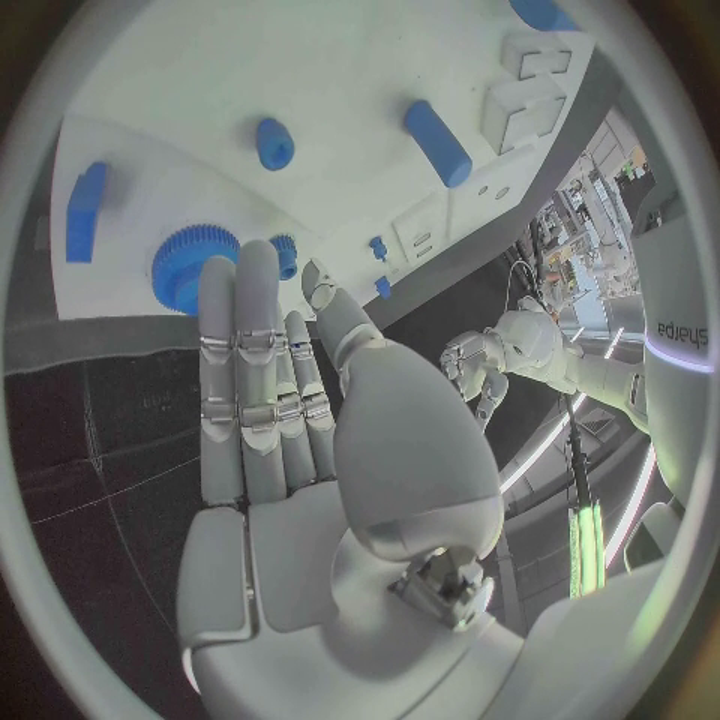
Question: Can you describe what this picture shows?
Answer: A grey robotic hand reaches toward a white surface holding blue gears, cylinders and other parts, with another robot hand and a cluttered room in the background.

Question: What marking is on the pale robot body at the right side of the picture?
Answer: The word "sharpa", upside down

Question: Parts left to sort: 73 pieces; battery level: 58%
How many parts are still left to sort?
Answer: There are 73 pieces left to sort.

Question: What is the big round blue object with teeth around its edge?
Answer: A gear

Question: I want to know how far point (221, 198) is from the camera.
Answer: 7.8 centimeters.

